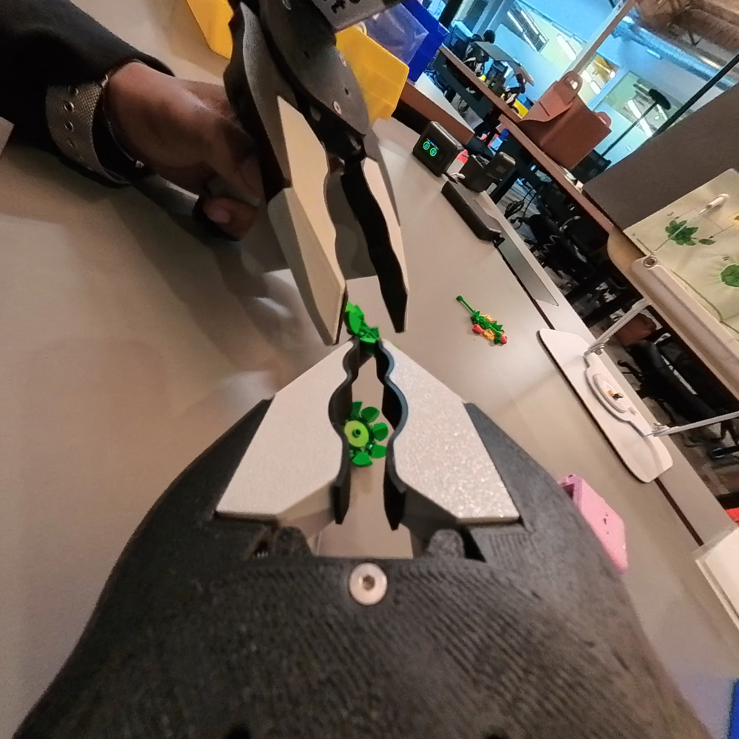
1. Guess how far the spot at pixel column 714, row 117 is from the lens.
Looking through the camera, the spot at pixel column 714, row 117 is about 33.5 centimetres away.
2. Could you check if the spot at pixel column 733, row 435 is closer to the camera than 170 centimetres? Return a boolean.
false
3. I'd like the distance from the camera to the spot at pixel column 535, row 469.
From the viewpoint of this photo, the spot at pixel column 535, row 469 is 7.4 centimetres away.
4. Quick sanity check: the spot at pixel column 186, row 184 more than 30 centimetres out from the camera? Return a boolean.
false
